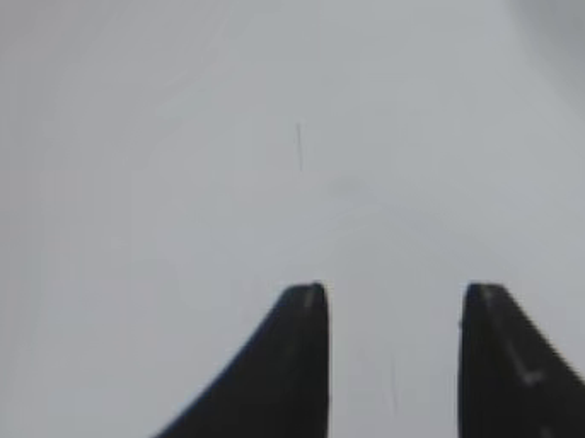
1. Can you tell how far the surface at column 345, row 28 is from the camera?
55.1 cm
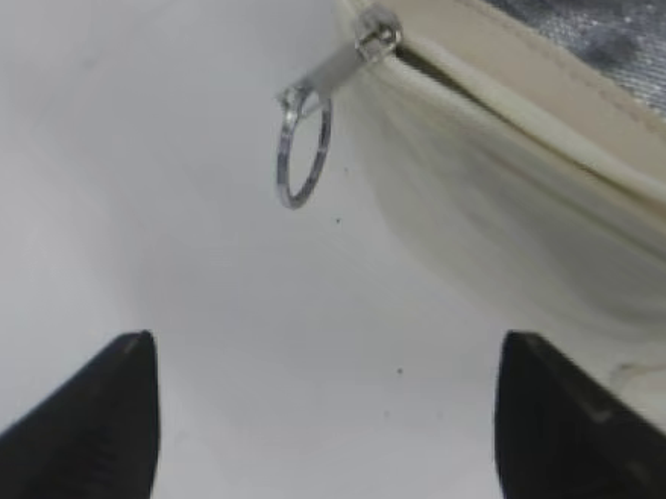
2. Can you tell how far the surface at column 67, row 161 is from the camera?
33.9 cm
